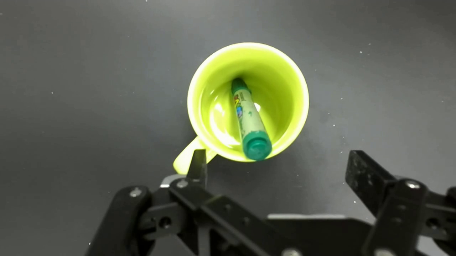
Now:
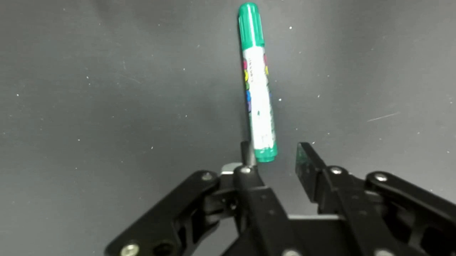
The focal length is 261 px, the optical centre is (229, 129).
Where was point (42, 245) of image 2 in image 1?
out of view
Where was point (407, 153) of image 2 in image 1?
out of view
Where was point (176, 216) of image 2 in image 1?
on the gripper
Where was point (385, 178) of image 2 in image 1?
on the gripper
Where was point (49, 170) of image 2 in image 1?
out of view
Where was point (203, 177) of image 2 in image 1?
on the gripper
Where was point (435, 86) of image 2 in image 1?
out of view
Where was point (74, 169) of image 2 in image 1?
out of view
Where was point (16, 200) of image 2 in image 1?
out of view
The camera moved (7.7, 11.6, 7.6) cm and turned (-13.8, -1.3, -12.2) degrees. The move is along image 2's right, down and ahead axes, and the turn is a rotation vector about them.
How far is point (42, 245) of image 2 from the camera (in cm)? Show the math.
In image 1: out of view, so can't triangulate
Depth ≈ 24.9 cm
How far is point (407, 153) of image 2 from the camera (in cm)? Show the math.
In image 1: out of view, so can't triangulate
Depth ≈ 21.6 cm
